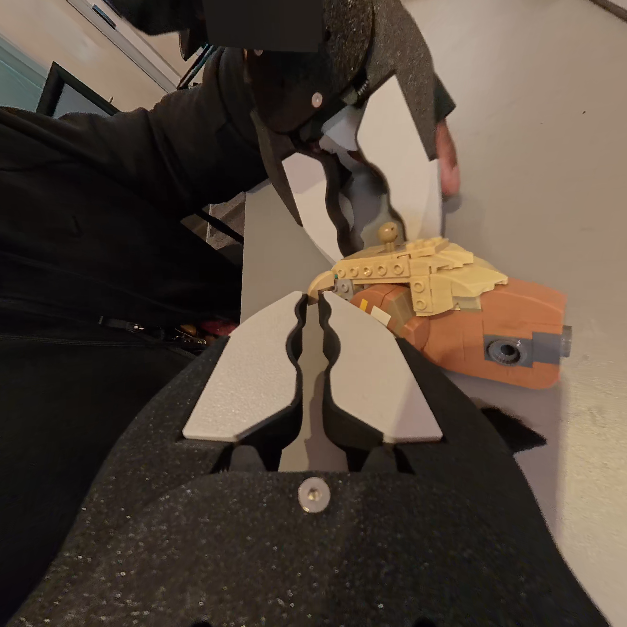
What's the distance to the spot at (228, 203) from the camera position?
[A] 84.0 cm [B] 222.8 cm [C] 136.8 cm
[B] 222.8 cm
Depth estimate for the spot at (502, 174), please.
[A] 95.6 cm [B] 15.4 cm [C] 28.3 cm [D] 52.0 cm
[B] 15.4 cm
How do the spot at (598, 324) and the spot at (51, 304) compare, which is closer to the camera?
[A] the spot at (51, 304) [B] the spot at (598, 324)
[B] the spot at (598, 324)
